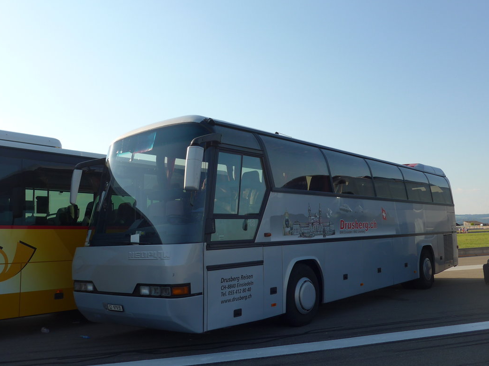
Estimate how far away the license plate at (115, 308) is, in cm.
662.7
